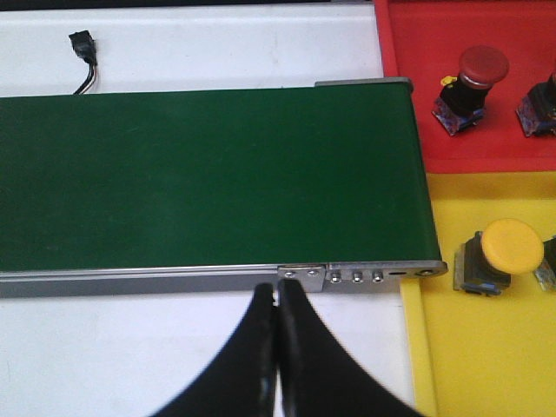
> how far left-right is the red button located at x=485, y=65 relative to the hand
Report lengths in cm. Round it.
It's 16 centimetres to the right.
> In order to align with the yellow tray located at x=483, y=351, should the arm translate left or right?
From what I can see, right.
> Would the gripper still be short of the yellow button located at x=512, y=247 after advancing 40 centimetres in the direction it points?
Nope.
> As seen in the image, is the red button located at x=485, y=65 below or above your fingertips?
The red button located at x=485, y=65 appears above the fingertips in the image.
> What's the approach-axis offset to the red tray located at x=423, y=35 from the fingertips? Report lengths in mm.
The red tray located at x=423, y=35 is 393 millimetres ahead.
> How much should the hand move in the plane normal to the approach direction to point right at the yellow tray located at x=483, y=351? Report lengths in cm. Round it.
The alignment correction needed for the yellow tray located at x=483, y=351 in gripper coordinates is 15 centimetres to the right and 15 centimetres down.
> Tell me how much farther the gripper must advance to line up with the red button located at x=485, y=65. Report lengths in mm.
It's 261 millimetres.
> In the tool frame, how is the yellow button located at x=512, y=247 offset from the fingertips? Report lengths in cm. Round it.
Shift 15 centimetres to the right, 6 centimetres down and 15 centimetres forward.
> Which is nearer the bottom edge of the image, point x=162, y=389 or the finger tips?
Point x=162, y=389 is nearer the bottom of the image than the finger tips.
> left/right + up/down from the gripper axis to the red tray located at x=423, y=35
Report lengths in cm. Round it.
The sideways and vertical offset from the gripper's axis to the red tray located at x=423, y=35 is 15 centimetres to the right and 7 centimetres up.
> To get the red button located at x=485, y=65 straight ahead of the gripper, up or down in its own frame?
For pointing at the red button located at x=485, y=65, the required vertical shift in the end effector's frame is up.
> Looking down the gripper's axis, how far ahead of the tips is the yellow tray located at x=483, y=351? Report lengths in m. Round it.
It's 0.17 metres.
